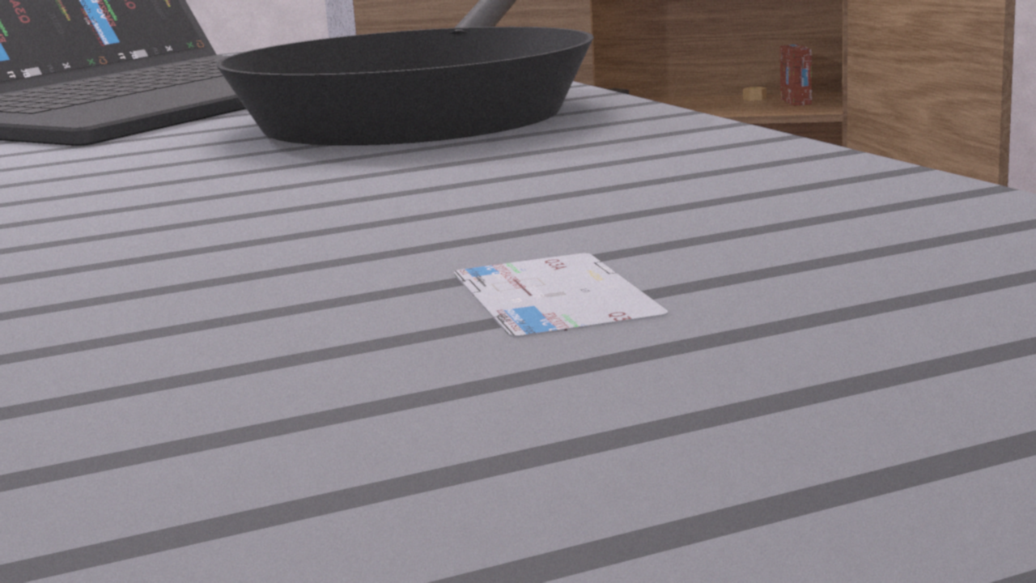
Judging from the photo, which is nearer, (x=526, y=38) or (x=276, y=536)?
(x=276, y=536)

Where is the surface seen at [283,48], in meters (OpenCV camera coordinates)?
(-0.162, -0.168, 0.932)

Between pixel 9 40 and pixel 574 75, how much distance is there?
49.9cm

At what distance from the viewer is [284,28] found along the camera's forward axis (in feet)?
14.166

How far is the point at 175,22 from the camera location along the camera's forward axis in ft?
3.951

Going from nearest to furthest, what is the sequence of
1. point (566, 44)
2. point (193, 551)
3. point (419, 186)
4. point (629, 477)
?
1. point (193, 551)
2. point (629, 477)
3. point (419, 186)
4. point (566, 44)

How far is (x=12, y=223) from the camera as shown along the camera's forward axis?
2.106 feet

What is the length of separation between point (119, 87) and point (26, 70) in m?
0.097

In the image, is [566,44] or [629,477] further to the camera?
[566,44]

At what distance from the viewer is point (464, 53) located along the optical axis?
3.161ft

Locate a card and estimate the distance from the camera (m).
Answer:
(556, 295), 0.468 m

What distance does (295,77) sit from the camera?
762 mm

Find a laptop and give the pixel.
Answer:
(104, 70)

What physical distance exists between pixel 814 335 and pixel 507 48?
576 millimetres

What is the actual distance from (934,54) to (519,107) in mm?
1079

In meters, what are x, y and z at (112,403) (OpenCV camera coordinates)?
(-0.119, 0.033, 0.394)

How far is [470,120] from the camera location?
782 mm

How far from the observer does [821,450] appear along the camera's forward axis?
0.330 meters

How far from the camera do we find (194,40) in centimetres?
121.1
